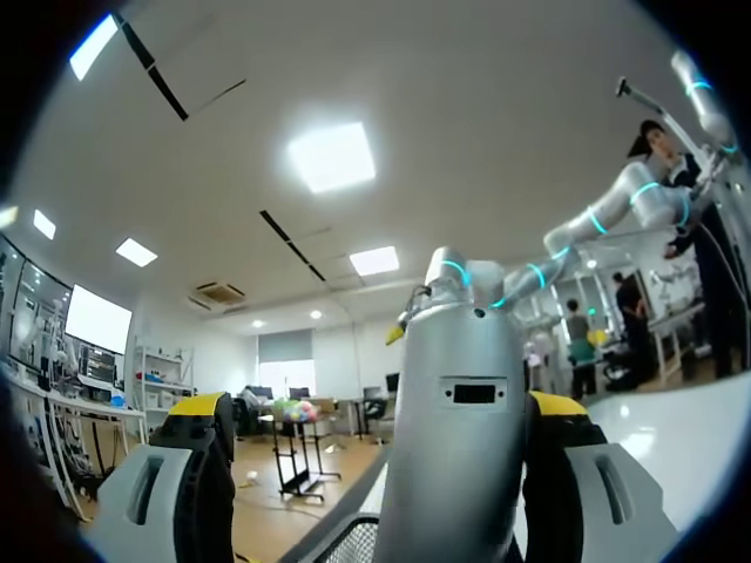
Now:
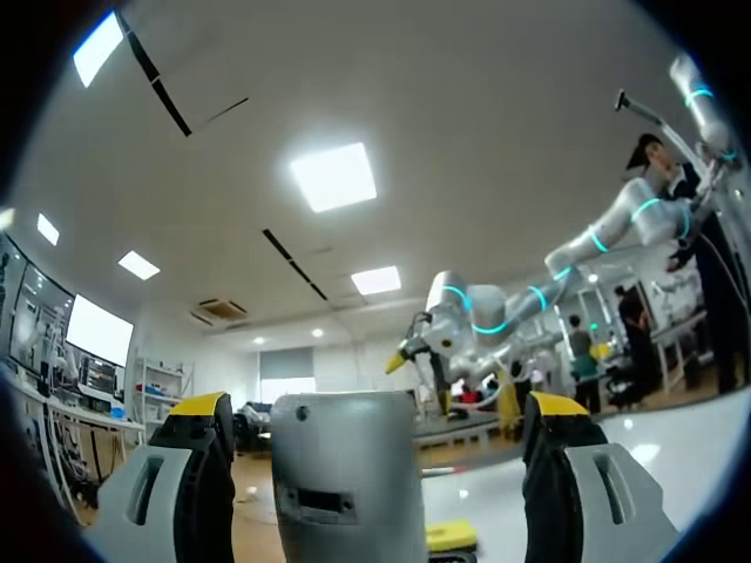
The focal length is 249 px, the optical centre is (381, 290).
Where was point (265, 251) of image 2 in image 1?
[263, 233]
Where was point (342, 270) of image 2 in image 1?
[340, 250]
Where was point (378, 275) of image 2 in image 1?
[376, 255]
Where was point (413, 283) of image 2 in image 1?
[411, 264]
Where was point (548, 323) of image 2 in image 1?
[546, 305]
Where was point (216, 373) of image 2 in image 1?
[215, 358]
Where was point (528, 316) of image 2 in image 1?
[527, 293]
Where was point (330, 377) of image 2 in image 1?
[328, 359]
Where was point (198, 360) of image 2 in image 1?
[197, 346]
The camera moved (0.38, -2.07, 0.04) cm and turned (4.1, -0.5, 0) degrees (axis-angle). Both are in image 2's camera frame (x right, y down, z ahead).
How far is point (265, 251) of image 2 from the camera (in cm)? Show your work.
Match in image 1: (263, 233)
Lens distortion: too large to triangulate
Depth by eye ≈ 258.1 cm
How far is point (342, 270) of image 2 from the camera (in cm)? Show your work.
Match in image 1: (340, 250)
Lens distortion: small
With the camera's turn undone = (340, 250) rotated by (-4.1, 0.5, 0) degrees = (343, 268)
Parallax in y = 268 − 270 = -2 px, too small to triangulate
Depth by eye ≈ 315.8 cm
